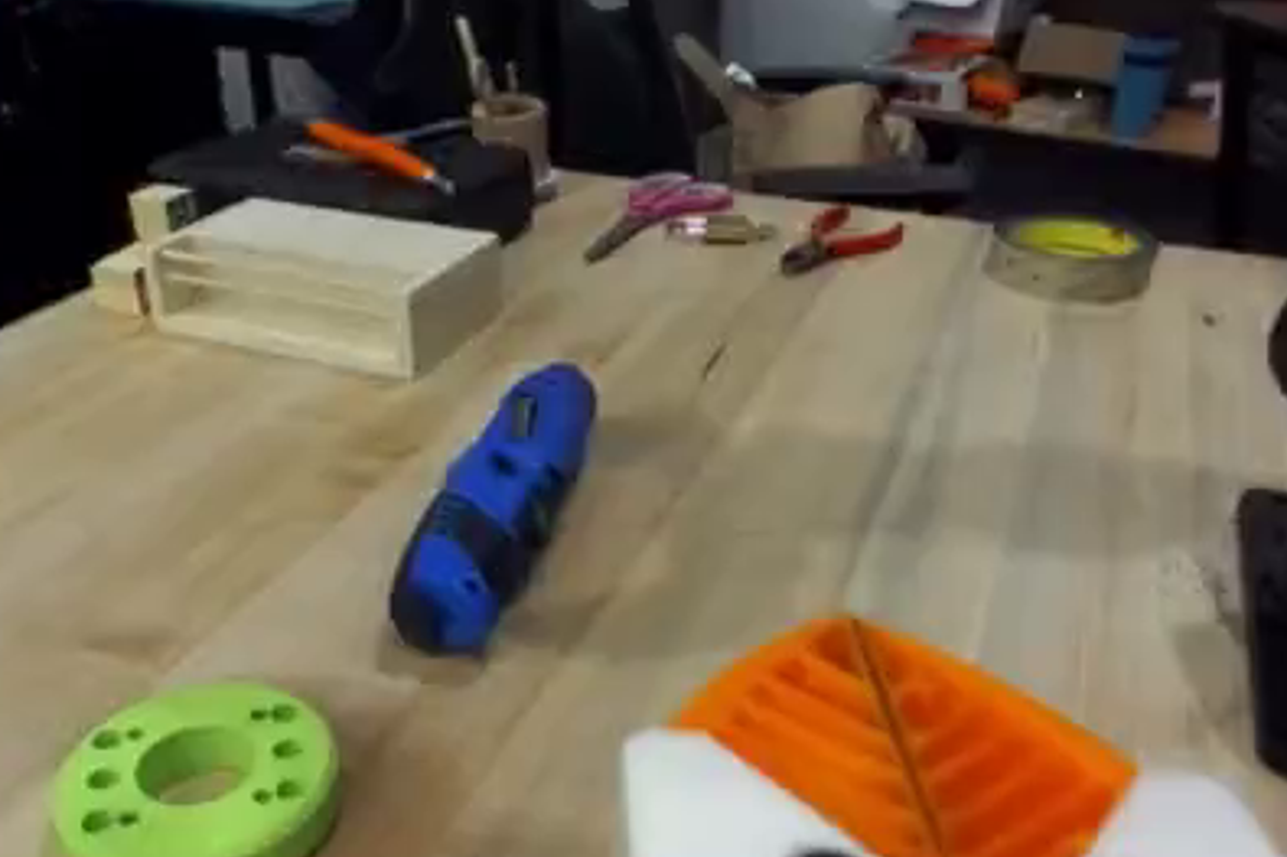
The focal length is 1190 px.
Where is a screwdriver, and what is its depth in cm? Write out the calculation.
Pixel: (496, 503)
Opposite edges: (445, 481), (552, 535)
Size in the image = √((552 - 445)² + (535 - 481)²) = 120 px
Physical size ≈ 5.0 cm
Distance from the camera = focal length × physical size / size in the image = 1190 × 5.0 / 120 = 49.6 cm
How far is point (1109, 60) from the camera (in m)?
2.063
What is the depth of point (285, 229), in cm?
72.8
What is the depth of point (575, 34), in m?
1.466
